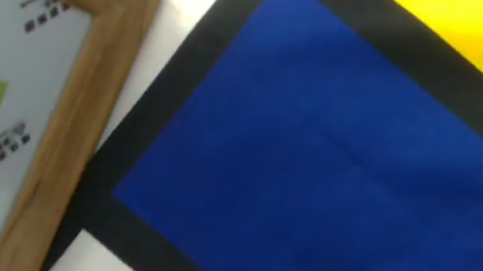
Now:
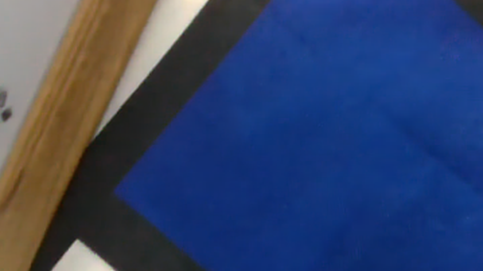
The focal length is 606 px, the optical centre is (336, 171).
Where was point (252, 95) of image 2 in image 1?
[215, 119]
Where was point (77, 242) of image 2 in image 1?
[83, 230]
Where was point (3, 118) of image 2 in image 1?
[23, 142]
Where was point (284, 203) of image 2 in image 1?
[241, 203]
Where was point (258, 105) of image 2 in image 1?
[220, 126]
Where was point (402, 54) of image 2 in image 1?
[332, 86]
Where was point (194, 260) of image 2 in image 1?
[172, 247]
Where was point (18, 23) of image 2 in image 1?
[31, 74]
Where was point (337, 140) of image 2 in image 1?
[281, 154]
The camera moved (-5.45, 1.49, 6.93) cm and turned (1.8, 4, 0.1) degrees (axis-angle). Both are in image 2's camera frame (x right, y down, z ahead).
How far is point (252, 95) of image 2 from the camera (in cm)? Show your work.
Same point in image 1: (215, 119)
Lens distortion: small
With the camera's turn undone = (215, 119) rotated by (-1.8, -4, -0.1) degrees = (171, 138)
Parallax in x = 171 − 252 = -81 px
Pixels from centre = 171 − 336 = -165 px
Depth = (focal length × move right − pixels from centre × move ahead) / parallax = (606 × (-5.45) − (-165) × 6.93) / (-81) = (-3302.7 − (-1143.45)) / (-81) = -2159.25 / (-81) = 26.7 cm
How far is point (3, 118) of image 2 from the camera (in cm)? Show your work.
Same point in image 1: (23, 142)
Lens distortion: small
With the camera's turn undone = (23, 142) rotated by (-1.8, -4, -0.1) degrees = (-32, 161)
Parallax in y = 161 − 118 = 43 px
Pixels from centre = 161 − 171 = -10 px
Depth = (focal length × move down − pixels from centre × move ahead) / parallax = (606 × 1.49 − (-10) × 6.93) / 43 = (902.94 − (-69.3)) / 43 = 972.24 / 43 = 22.6 cm
